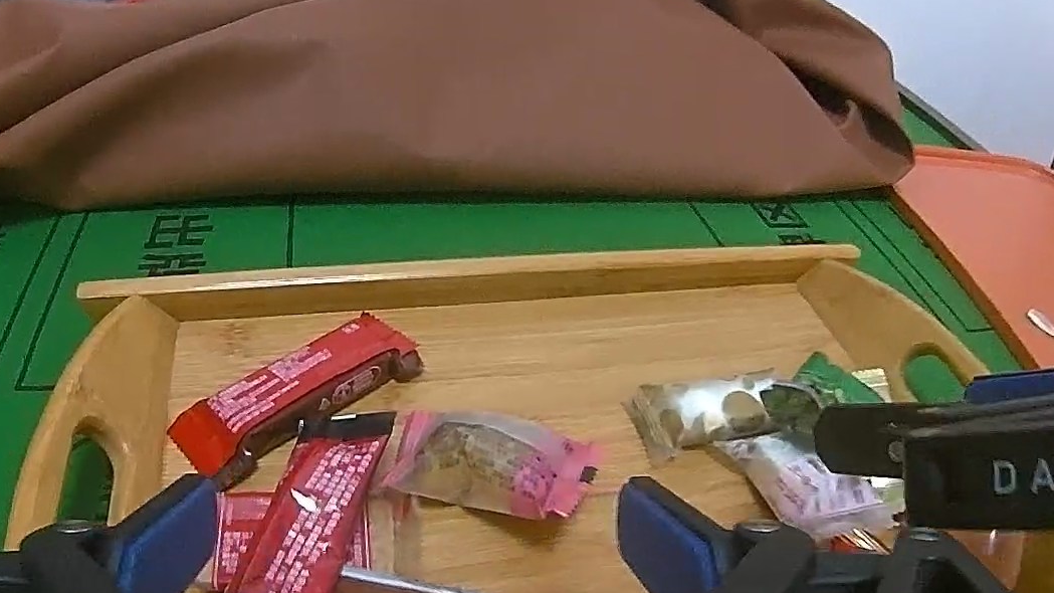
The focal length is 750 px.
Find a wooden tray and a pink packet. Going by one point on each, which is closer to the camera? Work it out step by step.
Wooden tray: at (467, 273), depth: about 31.1 cm
Pink packet: at (486, 473), depth: about 21.7 cm
Depths: 21.7 < 31.1
Closer to the camera: pink packet
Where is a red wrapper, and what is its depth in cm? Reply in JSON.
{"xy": [317, 534], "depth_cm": 20.3}
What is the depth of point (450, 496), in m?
0.223
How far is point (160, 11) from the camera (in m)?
0.381
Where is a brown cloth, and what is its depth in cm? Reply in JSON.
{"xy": [377, 92], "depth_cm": 38.4}
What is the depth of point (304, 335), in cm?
29.7
